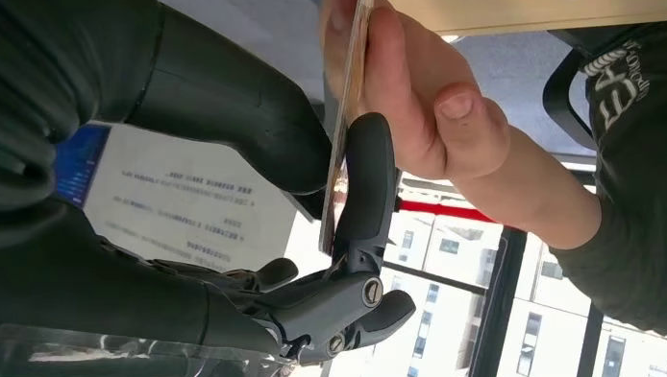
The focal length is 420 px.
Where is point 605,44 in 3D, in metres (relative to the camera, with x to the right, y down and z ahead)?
(0.528, -0.279, 0.789)

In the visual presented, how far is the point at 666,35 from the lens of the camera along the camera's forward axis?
2.214ft

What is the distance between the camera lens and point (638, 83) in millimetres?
692

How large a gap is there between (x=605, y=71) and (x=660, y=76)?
0.137 metres

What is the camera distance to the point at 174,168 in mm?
4262

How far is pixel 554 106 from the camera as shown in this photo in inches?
36.62

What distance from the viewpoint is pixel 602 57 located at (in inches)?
31.45

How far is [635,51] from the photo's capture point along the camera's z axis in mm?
718

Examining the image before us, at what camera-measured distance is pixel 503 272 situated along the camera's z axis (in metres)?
3.312

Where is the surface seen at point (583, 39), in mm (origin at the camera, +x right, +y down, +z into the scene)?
(490, -292, 800)

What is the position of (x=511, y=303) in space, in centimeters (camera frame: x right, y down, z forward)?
(142.8, 92.5, 326.1)

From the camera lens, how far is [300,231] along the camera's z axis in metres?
3.341

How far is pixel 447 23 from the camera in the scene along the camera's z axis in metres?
0.601
